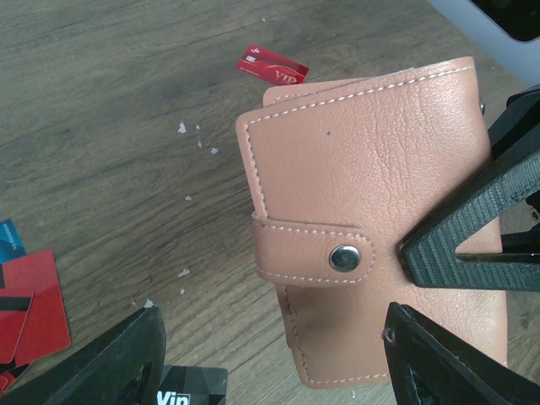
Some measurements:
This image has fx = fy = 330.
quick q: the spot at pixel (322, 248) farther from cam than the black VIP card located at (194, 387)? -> no
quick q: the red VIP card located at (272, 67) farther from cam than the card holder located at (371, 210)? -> yes
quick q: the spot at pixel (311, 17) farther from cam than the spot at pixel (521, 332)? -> yes
